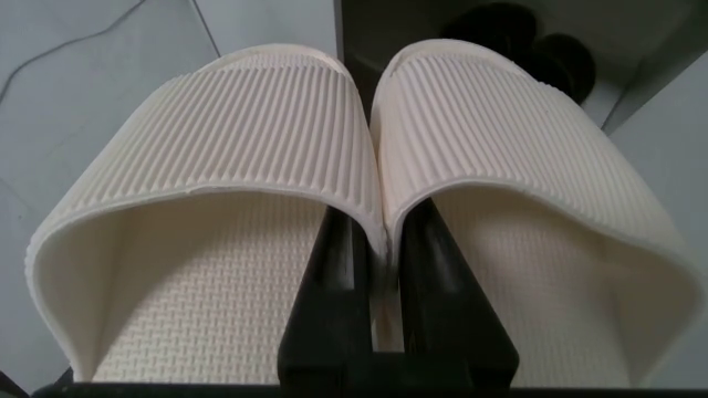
distance camera to pixel 125,102: 86.2 cm
distance pixel 125,102 to pixel 81,165: 18.2 cm
distance pixel 107,132 to pixel 25,231: 26.3 cm
